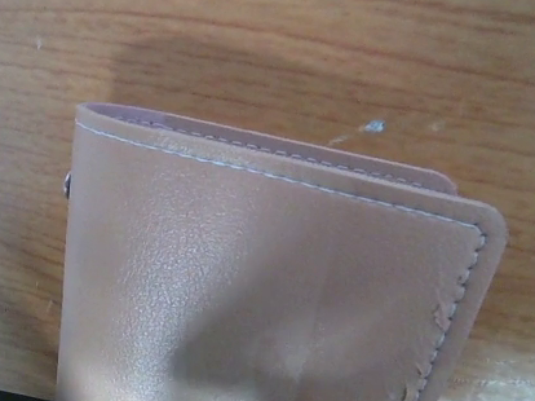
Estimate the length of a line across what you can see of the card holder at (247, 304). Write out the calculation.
Actual size ≈ 7.6 cm
Edges: (62, 317), (438, 399)
Size in the image = √((438 - 62)² + (399 - 317)²) = 385 px
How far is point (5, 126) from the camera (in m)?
0.123
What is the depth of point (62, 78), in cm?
11.3
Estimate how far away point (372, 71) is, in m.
0.089
